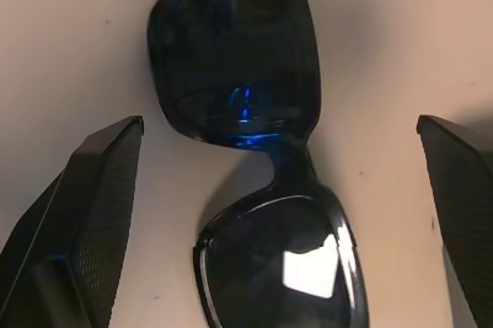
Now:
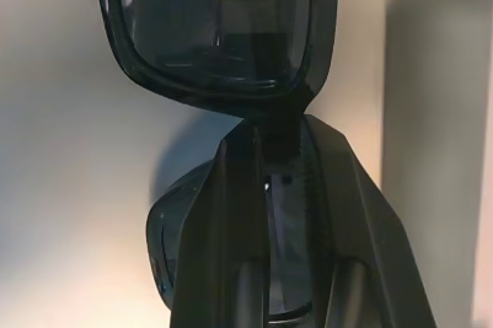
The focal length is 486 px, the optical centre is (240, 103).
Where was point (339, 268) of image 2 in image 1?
on the gripper
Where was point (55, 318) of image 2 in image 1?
out of view
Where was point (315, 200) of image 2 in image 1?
on the gripper
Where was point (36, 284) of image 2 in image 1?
out of view
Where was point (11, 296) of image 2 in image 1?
out of view
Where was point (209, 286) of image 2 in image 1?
on the gripper
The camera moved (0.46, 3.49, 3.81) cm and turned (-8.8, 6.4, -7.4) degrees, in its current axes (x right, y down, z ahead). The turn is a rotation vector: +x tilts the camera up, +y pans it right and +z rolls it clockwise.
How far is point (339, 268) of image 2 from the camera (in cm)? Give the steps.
In image 1: it moves with the camera, so can't triangulate
Depth ≈ 8.0 cm
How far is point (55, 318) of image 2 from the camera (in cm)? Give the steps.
In image 1: out of view, so can't triangulate
Depth ≈ 15.5 cm
